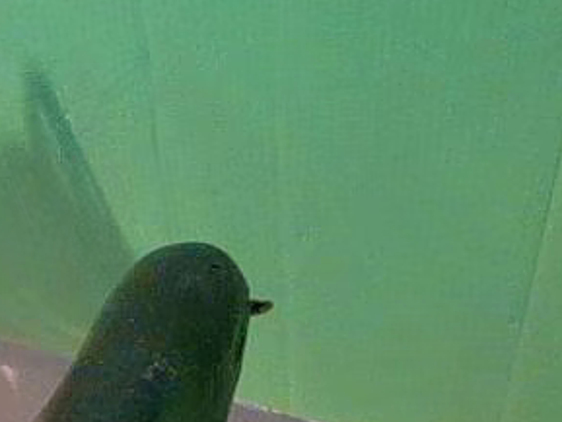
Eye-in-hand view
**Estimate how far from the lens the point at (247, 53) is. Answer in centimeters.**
23.6

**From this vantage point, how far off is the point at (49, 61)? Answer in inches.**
10.6

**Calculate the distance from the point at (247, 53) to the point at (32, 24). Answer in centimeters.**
7.4

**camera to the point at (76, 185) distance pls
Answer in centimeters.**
29.8

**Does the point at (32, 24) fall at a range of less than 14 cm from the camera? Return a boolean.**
false

